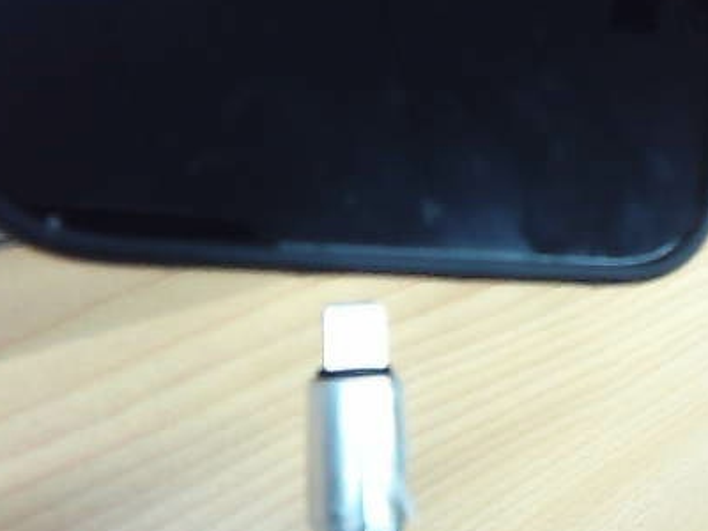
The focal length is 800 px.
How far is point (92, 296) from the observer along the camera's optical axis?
0.16m

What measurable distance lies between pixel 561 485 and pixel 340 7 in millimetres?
177

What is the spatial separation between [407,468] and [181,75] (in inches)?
5.41

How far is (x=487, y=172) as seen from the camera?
80 millimetres

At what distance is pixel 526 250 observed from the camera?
0.08 metres

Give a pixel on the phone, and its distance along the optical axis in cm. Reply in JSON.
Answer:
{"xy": [328, 45], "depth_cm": 7.6}

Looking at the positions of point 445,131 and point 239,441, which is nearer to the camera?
point 445,131

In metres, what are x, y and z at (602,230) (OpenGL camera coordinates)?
(0.026, 0.004, -0.083)

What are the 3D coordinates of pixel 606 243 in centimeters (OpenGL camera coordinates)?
(2.7, 0.2, -8.3)

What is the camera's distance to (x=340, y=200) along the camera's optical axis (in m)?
0.08

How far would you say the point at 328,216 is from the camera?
76 mm

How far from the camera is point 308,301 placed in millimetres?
188

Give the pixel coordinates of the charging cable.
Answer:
[353,462]

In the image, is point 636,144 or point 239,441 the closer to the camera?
point 636,144

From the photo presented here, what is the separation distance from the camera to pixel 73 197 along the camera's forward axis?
7.1 centimetres

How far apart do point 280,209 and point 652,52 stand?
0.04 meters

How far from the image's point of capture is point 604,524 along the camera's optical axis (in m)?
0.23

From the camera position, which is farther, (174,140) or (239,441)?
(239,441)
